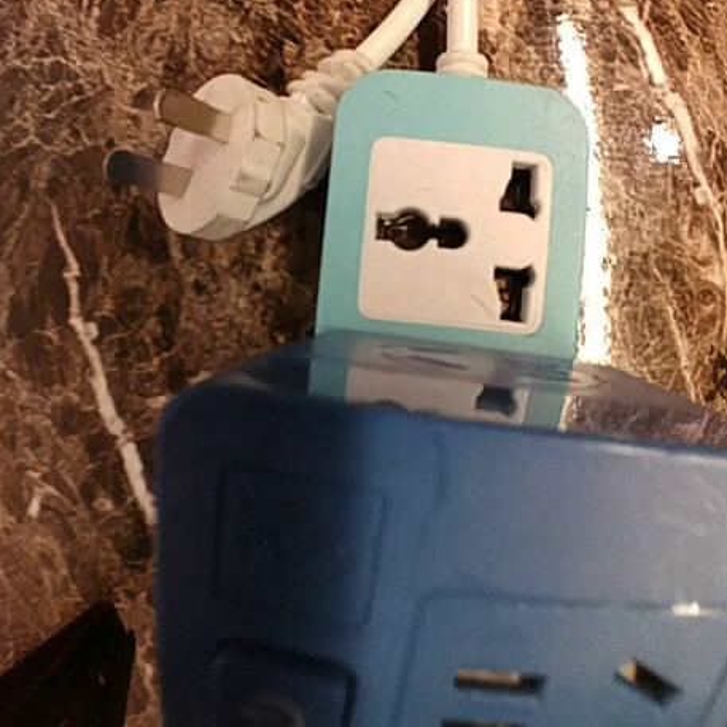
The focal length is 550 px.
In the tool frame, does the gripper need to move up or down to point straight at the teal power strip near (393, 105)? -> up
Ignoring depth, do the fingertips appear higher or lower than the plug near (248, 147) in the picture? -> lower
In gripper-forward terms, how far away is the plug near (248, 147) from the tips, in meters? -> 0.041
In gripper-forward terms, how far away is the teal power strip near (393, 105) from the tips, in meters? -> 0.042
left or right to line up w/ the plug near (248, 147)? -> left
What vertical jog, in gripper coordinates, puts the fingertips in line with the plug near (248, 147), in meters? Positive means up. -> 0.082
